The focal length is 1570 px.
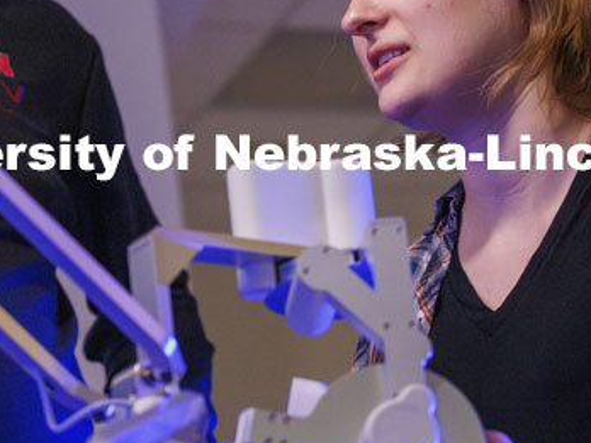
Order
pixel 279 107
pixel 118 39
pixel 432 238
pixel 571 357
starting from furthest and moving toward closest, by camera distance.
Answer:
pixel 279 107, pixel 118 39, pixel 432 238, pixel 571 357

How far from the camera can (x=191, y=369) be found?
1755 mm

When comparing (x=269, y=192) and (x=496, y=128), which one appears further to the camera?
(x=496, y=128)

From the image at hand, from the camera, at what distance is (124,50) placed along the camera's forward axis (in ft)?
12.8

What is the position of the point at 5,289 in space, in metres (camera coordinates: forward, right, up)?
(1.72, -0.32, -0.07)

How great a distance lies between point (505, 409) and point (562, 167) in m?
0.24

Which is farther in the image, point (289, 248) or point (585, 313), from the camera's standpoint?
point (585, 313)

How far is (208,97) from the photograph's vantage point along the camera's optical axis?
6.30 metres

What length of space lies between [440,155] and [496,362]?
0.34 meters

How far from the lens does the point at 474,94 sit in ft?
4.61

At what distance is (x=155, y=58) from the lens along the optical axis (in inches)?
154

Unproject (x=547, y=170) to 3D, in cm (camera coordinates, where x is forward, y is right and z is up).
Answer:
(142, 23, 5)

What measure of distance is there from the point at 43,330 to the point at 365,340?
20.2 inches

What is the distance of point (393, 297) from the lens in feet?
3.15

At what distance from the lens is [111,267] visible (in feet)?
6.25

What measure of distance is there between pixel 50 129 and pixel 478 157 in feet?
2.11

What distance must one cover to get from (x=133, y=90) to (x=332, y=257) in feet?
9.67

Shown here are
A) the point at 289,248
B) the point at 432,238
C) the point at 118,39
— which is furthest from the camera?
the point at 118,39

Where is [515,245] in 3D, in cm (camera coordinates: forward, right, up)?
(141, 20, -2)

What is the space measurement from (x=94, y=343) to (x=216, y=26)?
3850 millimetres

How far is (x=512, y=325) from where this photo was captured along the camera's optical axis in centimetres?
133

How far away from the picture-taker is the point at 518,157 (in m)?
1.43

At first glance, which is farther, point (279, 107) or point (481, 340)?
point (279, 107)
